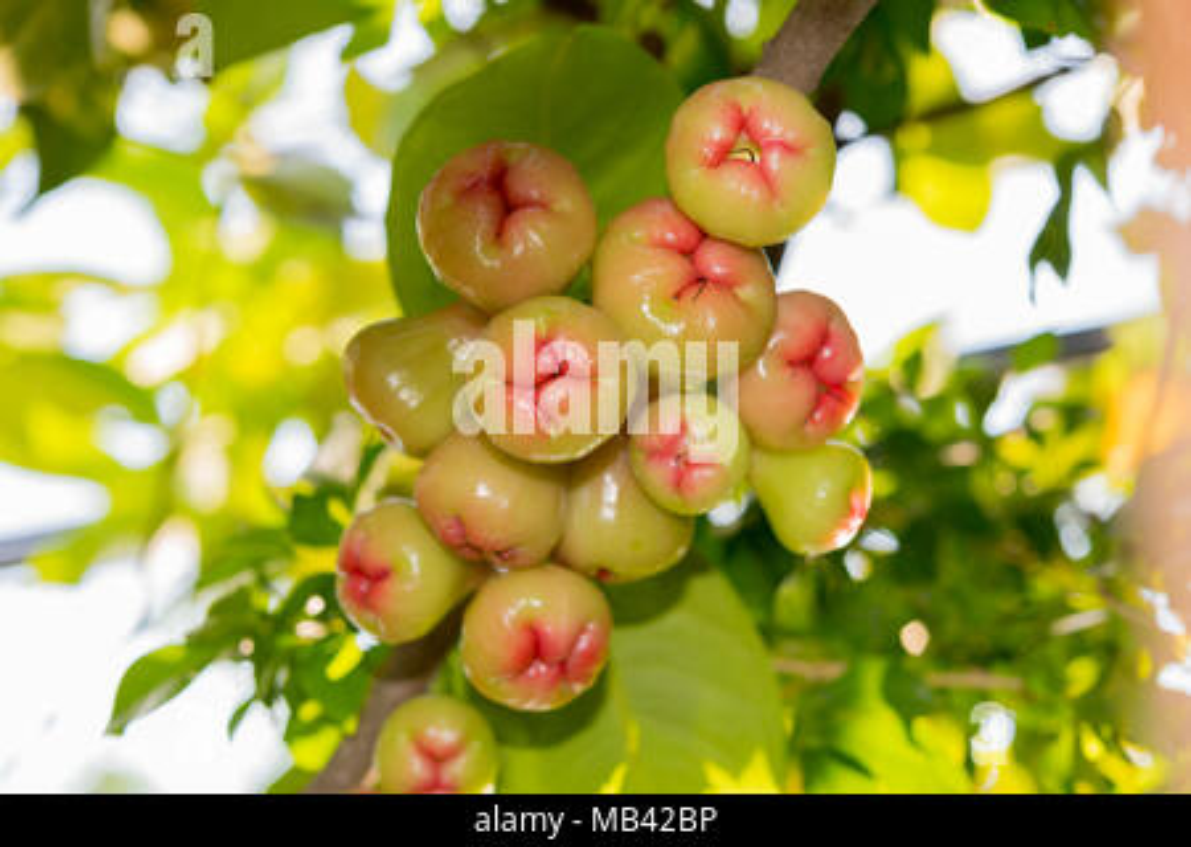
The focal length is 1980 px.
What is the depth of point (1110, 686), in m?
0.76
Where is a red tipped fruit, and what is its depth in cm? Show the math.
Pixel: (506, 223)
Edges: (419, 234), (594, 213)
Size in the image = √((594 − 419)² + (234 − 213)²) = 176 px
Physical size ≈ 4.7 cm
Depth = focal length × physical size ÷ size in the image = 1980 × 4.7 ÷ 176 = 52.9 cm
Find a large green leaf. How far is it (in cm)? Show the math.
Pixel: (660, 702)
Edges: (501, 782), (763, 649)
Size in the image = √((763 − 501)² + (782 − 649)²) = 294 px
Physical size ≈ 9.2 cm
Depth = focal length × physical size ÷ size in the image = 1980 × 9.2 ÷ 294 = 62.0 cm
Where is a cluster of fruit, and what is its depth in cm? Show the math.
Pixel: (594, 411)
Edges: (382, 787), (795, 93)
Size in the image = √((795 − 382)² + (787 − 93)²) = 808 px
Physical size ≈ 21.7 cm
Depth = focal length × physical size ÷ size in the image = 1980 × 21.7 ÷ 808 = 53.2 cm
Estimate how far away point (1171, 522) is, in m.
0.80
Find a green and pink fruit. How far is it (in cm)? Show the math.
Pixel: (684, 289)
Edges: (604, 236), (763, 342)
Size in the image = √((763 − 604)² + (342 − 236)²) = 191 px
Physical size ≈ 5.0 cm
Depth = focal length × physical size ÷ size in the image = 1980 × 5.0 ÷ 191 = 51.8 cm
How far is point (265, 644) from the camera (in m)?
0.66
